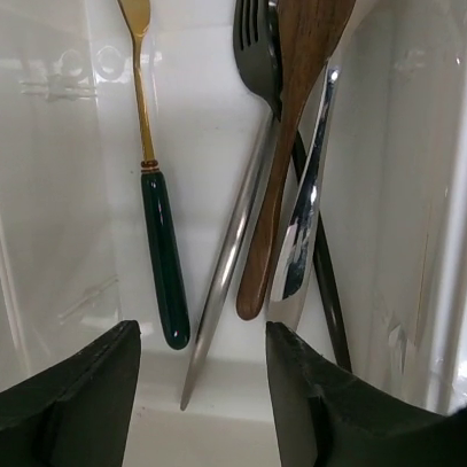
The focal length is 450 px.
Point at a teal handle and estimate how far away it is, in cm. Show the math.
Position in the image: (161, 230)
Edge pixels: (150, 168), (179, 349)
Size in the image = sqrt((179 - 150)**2 + (349 - 168)**2) = 183 px
Physical size ~ 8.5 cm
Depth = focal length * physical size / size in the image = 450 * 8.5 / 183 = 20.9 cm
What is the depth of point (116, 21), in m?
0.180
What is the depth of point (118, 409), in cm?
12.3
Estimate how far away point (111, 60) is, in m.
0.186
